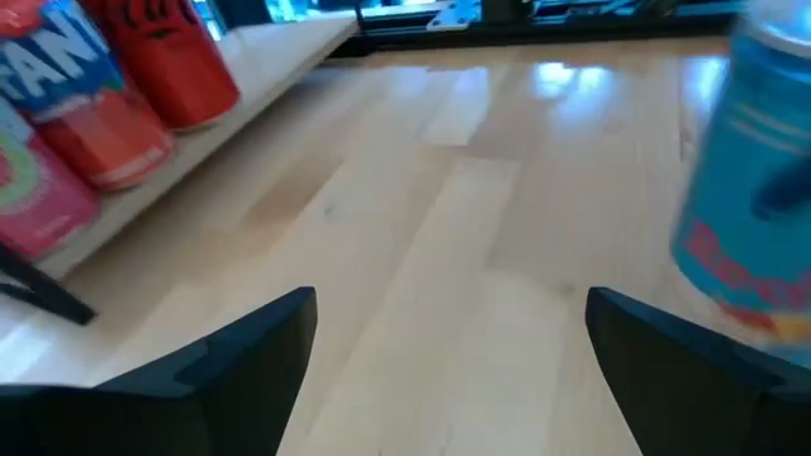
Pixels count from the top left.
If the end effector travels 20 centimeters straight along where it's pointed, does it stop short of the red soda can at (48,204)? -> no
Which side of the fingers is the red soda can at (48,204) on, and how far over? Round it. Reply in plain English. -> Just about 21 centimeters left.
